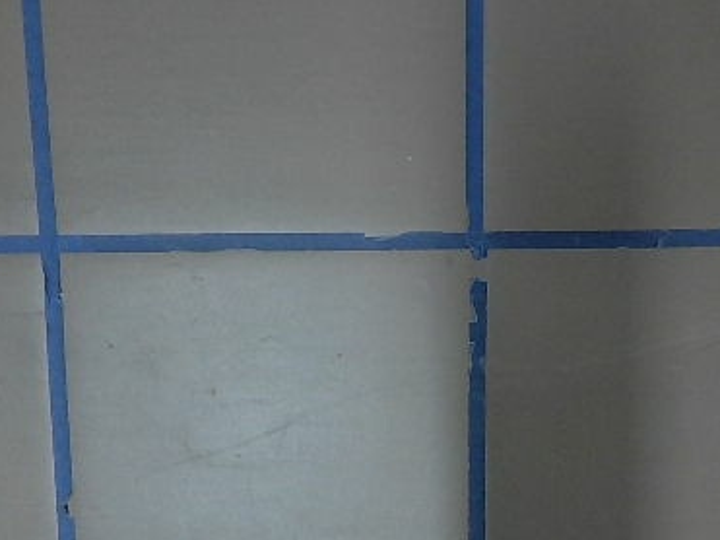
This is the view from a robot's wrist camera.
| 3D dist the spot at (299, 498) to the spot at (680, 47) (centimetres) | 33.1 |
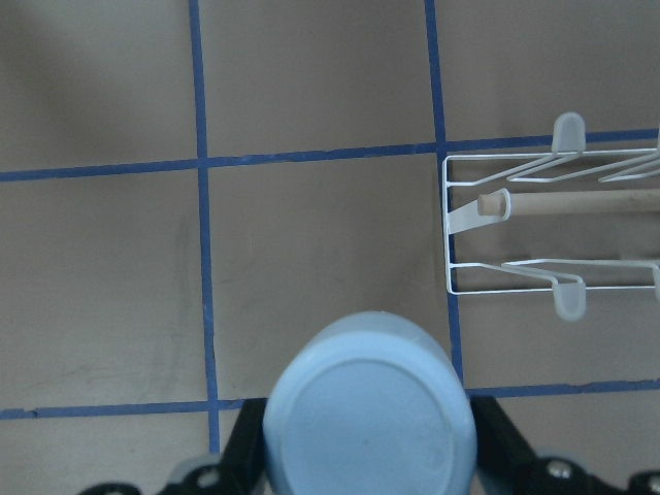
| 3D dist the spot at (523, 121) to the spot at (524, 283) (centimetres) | 15.8 |
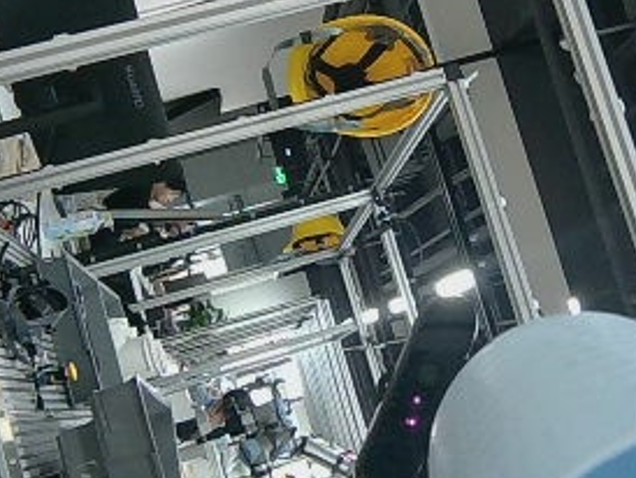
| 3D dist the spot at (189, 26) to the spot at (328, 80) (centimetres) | 73.9 |
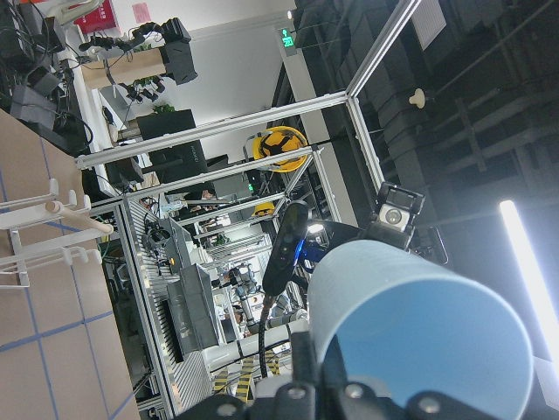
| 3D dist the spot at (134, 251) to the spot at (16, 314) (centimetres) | 107.7 |
